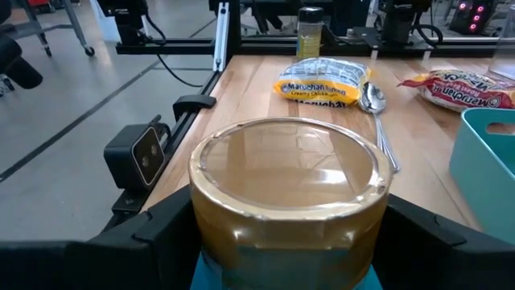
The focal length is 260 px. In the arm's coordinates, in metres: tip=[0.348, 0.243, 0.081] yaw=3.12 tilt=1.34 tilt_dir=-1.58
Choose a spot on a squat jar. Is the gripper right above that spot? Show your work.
Squat jar: pixel (287, 197)
Spot straight below the gripper: (282, 190)
Offset right in the picture ≈ 0.000 m
Offset up in the picture ≈ -0.024 m
Picture right, in the arm's axes = (cos(yaw), sin(yaw)) = (cos(3.12), sin(3.12)) = (-1.000, 0.022)
Picture up, in the arm's axes = (-sin(yaw), cos(yaw)) = (-0.022, -1.000)
Move = offset right × picture right + offset up × picture up = 0.000 × (-1.000, 0.022) + (-0.024) × (-0.022, -1.000) = (0.001, 0.024) m
Goal = tip + move = (0.348, 0.243) + (0.001, 0.024) = (0.349, 0.267) m
Length of the move = √(0.001² + 0.024²) = 0.024 m
Lined up (within 0.02 m)? 0.024 ≥ 0.02, so no
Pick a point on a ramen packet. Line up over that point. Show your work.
Ramen packet: pixel (327, 82)
Spot straight below the gripper: (282, 190)
Offset right in the picture ≈ 0.085 m
Offset up in the picture ≈ 0.277 m
Picture right, in the arm's axes = (cos(yaw), sin(yaw)) = (cos(3.12), sin(3.12)) = (-1.000, 0.022)
Picture up, in the arm's axes = (-sin(yaw), cos(yaw)) = (-0.022, -1.000)
Move = offset right × picture right + offset up × picture up = 0.085 × (-1.000, 0.022) + 0.277 × (-0.022, -1.000) = (-0.091, -0.275) m
Goal = tip + move = (0.348, 0.243) + (-0.091, -0.275) = (0.257, -0.032) m
Length of the move = √((-0.091)² + (-0.275)²) = 0.290 m
Lined up before moving (within 0.02 m)? 0.290 ≥ 0.02, so no
